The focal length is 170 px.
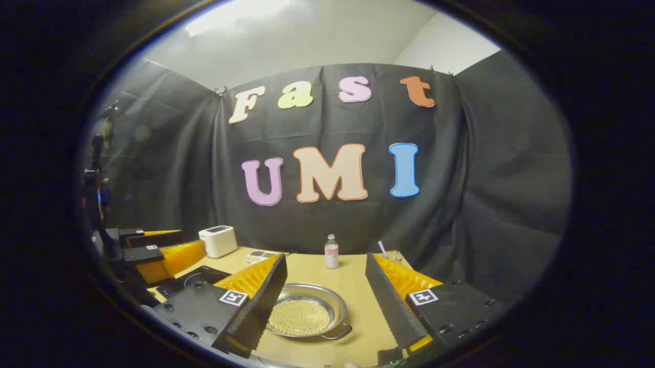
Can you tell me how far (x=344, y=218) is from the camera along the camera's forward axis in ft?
2.82

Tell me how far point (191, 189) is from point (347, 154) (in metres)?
1.00

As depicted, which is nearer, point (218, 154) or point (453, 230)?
point (453, 230)

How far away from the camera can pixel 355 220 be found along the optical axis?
0.85 metres

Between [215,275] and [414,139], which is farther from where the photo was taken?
[414,139]

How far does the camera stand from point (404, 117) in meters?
0.81

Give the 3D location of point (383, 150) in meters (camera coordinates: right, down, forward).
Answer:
(0.296, -0.235, 0.828)

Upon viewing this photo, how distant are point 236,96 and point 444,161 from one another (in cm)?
150.7

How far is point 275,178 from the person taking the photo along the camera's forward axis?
0.89 meters

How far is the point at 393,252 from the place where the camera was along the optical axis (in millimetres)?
801

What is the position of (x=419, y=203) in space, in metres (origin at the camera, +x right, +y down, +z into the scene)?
(0.504, 0.096, 0.811)

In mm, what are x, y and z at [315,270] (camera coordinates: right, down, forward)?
(-61, 432, 678)

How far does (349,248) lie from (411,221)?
0.39 metres

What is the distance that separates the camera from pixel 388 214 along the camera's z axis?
83.5 cm

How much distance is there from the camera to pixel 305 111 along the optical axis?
867mm

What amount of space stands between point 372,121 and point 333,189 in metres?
0.49

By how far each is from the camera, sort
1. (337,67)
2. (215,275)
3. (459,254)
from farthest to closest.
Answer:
(337,67), (459,254), (215,275)

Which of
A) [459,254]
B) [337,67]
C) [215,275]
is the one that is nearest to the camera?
[215,275]

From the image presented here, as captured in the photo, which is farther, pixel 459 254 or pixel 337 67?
pixel 337 67

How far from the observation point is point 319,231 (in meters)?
0.88

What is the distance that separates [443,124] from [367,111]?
0.51 metres

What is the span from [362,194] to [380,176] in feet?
0.48

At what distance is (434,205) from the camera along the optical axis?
31.20 inches
